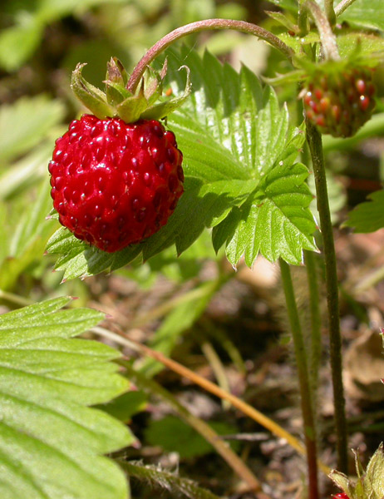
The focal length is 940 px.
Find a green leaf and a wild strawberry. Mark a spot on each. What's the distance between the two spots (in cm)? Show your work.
Green leaf: at (224, 170), depth ≈ 10.2 cm
Wild strawberry: at (117, 162), depth ≈ 8.9 cm
Gap across the image ≈ 1.1 cm
Depth gap = 10.2 − 8.9 = 1.3 cm
Straight-line distance = √(gap across the image² + depth gap²) = √(1.1² + 1.3²) = 1.7 cm
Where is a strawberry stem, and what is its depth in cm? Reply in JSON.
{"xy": [331, 293], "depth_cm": 9.4}
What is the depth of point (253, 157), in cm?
10.3
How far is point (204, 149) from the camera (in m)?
0.104
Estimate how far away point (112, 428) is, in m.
0.082
